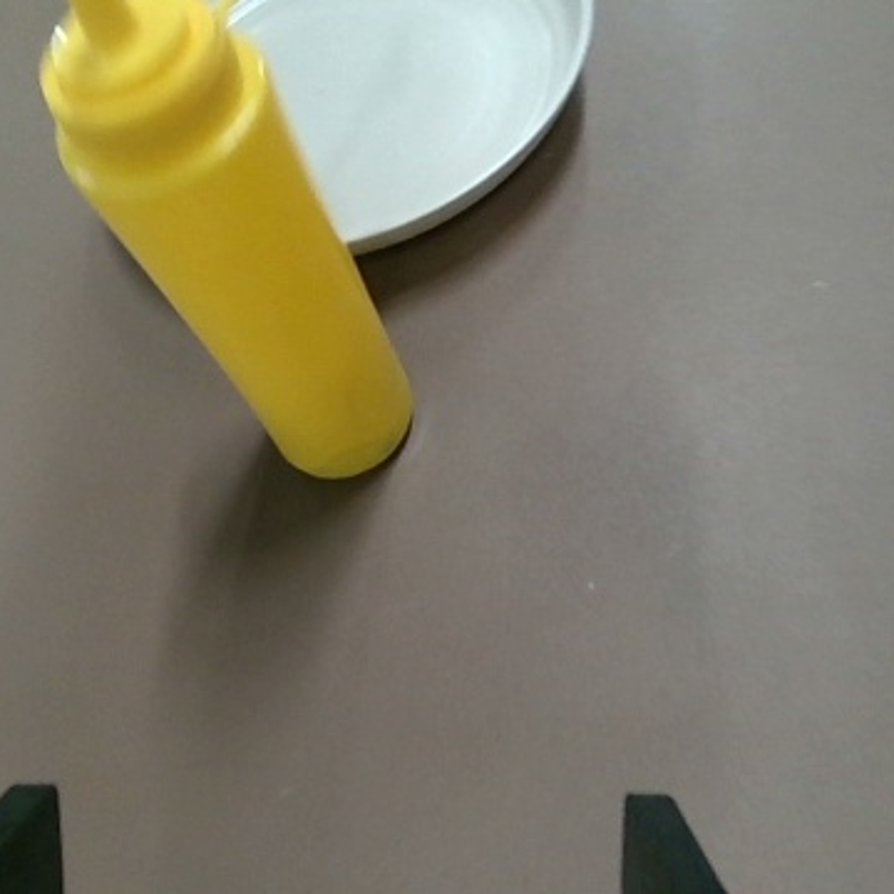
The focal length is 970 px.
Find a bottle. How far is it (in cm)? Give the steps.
Pixel: (172, 135)
Edges: (103, 216), (289, 133)
Span in the image = √((289 - 103)² + (216 - 133)²) = 204 px
Real span ≈ 4.2 cm
Depth = focal length · real span / span in the image = 970 · 4.2 / 204 = 20.0 cm
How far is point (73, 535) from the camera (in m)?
0.32
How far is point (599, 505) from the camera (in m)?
0.28
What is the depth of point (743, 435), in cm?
28.0
